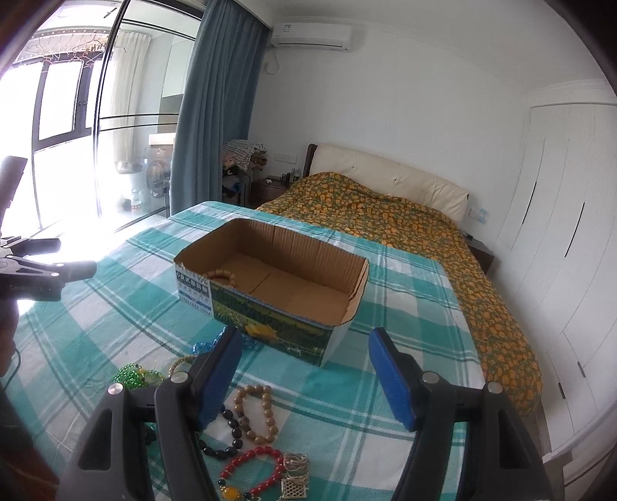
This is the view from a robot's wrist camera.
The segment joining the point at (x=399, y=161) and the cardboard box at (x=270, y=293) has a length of 2.3 meters.
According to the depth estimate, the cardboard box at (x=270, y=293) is 0.4 meters from the camera.
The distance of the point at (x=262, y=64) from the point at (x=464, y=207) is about 2.7 meters.
